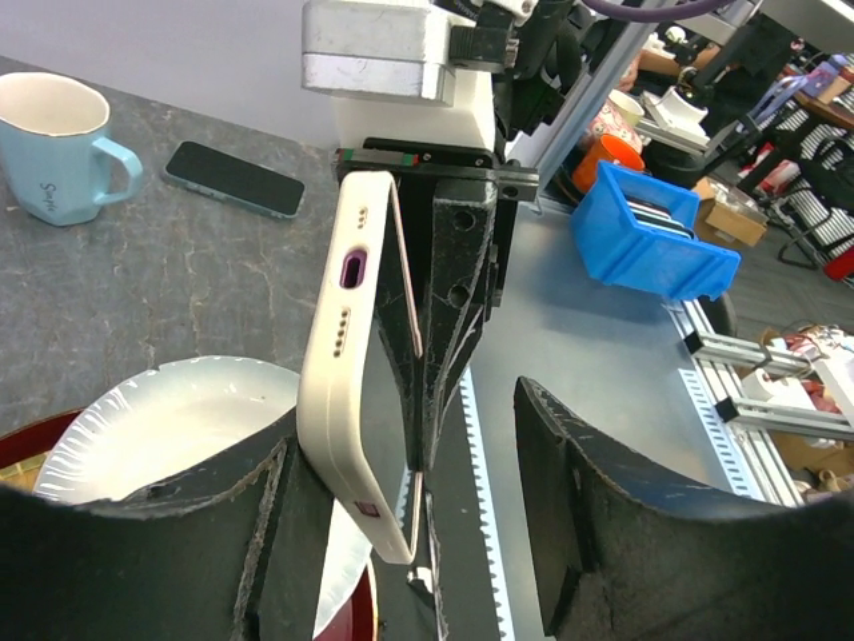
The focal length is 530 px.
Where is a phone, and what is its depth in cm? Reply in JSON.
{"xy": [203, 170], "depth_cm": 58.7}
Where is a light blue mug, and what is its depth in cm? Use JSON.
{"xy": [58, 147], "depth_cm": 40.9}
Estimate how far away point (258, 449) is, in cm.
9.2
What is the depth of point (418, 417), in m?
0.22
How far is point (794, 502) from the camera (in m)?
0.66
